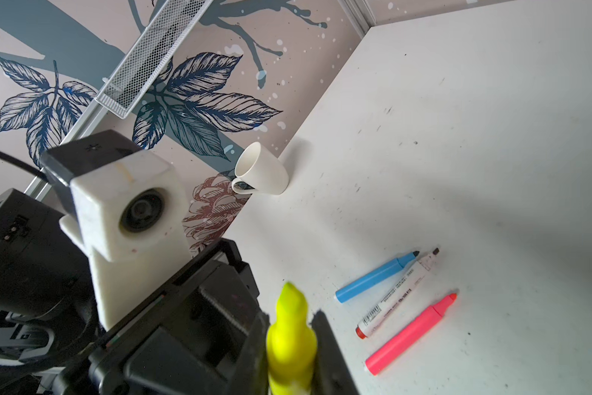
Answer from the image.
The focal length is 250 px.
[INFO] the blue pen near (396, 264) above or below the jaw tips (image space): Above.
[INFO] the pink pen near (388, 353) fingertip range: 0.237 metres.
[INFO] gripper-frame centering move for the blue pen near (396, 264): 0.127 metres to the right and 0.136 metres down.
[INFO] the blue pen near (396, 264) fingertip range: 0.254 metres.
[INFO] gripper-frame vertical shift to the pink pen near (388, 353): 0.187 metres down.
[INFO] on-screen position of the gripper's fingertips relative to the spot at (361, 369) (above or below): Above.
